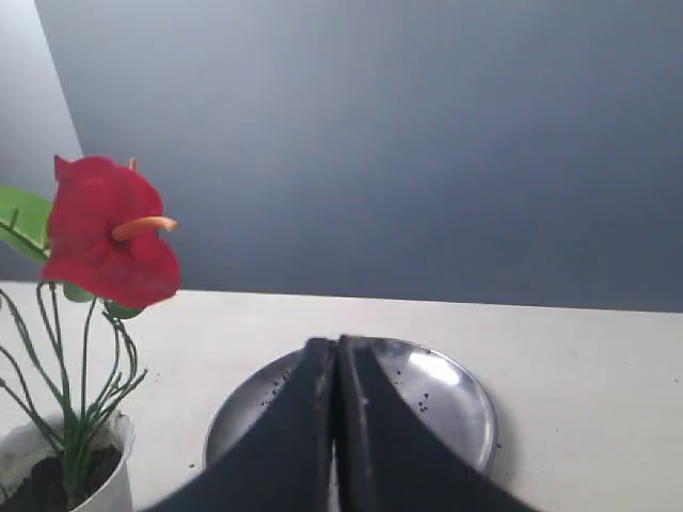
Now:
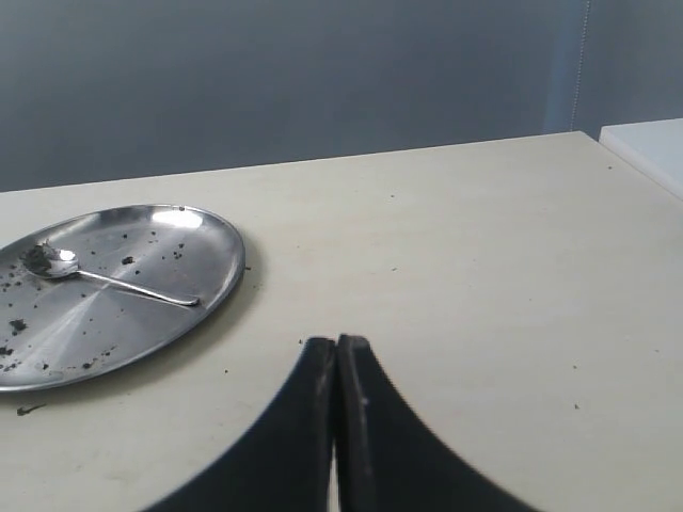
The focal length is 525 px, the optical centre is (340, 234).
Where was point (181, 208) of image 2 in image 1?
[428, 351]
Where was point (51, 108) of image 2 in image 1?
[314, 211]
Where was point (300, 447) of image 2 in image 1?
on the gripper
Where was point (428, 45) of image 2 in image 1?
out of view
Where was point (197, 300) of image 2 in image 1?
hidden
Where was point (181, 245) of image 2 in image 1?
[427, 396]
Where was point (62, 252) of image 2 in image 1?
hidden
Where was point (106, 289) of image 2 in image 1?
hidden
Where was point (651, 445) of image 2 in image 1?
out of view
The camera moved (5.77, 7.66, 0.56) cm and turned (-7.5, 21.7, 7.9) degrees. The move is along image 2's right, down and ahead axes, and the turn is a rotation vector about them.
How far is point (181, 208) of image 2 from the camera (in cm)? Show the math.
Match in image 1: (428, 351)
Lens distortion: small
Corrected for the turn = (428, 351) rotated by (7.5, -21.7, -7.9) degrees = (238, 281)
Disparity in y = 281 - 208 = 73 px
Pixels from centre = 281 - 234 = 47 px
Depth = (focal length * move down - pixels from centre * move ahead) / disparity = (525 * 7.66 - 47 * 0.56) / 73 = (4021.5 - 26.32) / 73 = 3995.18 / 73 = 54.7 cm
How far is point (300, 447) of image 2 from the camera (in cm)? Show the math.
Match in image 1: it moves with the camera, so can't triangulate
Depth by eye ≈ 7.3 cm
